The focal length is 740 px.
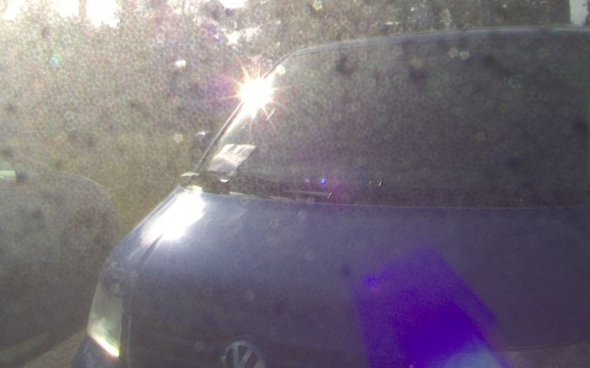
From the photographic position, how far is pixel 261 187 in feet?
9.18

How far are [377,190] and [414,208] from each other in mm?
139

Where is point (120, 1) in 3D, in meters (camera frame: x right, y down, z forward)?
(-14.81, -15.02, 62.07)

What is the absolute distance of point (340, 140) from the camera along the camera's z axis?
4.13 m

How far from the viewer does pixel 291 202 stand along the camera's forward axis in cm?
261

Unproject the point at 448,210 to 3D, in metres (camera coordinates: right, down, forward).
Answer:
(0.49, 0.08, 2.40)

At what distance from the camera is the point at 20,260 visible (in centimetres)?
686

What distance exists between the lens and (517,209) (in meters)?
2.30

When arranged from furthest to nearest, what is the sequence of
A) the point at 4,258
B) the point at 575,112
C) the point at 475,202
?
the point at 4,258, the point at 575,112, the point at 475,202

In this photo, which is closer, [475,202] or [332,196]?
[475,202]

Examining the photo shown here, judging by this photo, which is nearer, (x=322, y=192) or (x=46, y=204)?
(x=322, y=192)

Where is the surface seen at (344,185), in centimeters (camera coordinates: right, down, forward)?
(17, 0, 255)

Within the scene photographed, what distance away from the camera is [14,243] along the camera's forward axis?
267 inches

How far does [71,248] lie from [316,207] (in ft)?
17.9

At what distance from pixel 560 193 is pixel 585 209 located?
0.49ft

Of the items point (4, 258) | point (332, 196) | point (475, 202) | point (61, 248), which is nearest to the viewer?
point (475, 202)

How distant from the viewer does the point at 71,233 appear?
7.38m

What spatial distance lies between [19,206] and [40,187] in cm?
25

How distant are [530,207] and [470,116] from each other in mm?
3753

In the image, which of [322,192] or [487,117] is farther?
[487,117]

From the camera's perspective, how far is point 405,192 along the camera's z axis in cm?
245

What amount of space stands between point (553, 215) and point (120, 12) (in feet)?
218

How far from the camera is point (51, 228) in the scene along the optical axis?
7.16 m
